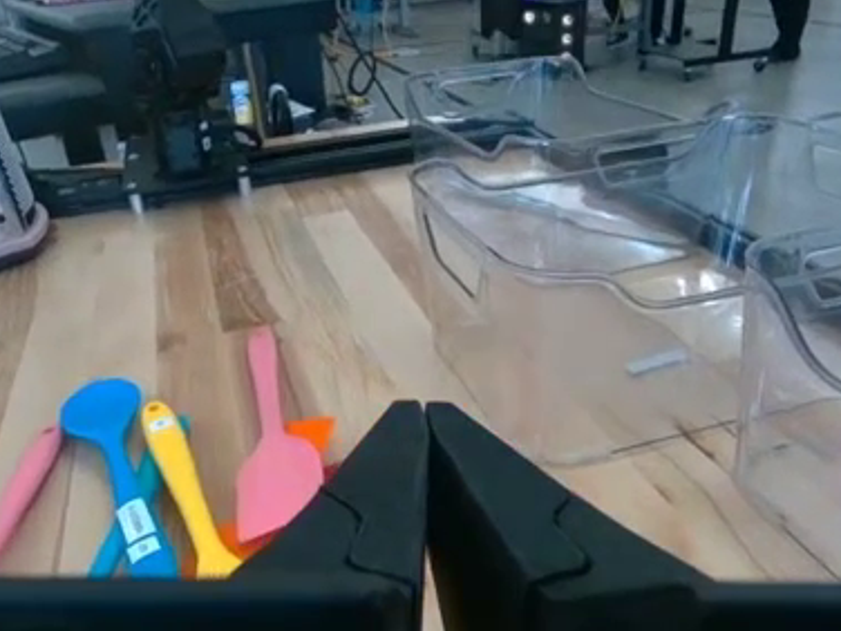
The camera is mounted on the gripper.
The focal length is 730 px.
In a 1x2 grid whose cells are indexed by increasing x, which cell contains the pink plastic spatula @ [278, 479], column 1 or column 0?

column 0

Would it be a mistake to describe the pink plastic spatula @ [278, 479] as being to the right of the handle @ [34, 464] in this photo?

no

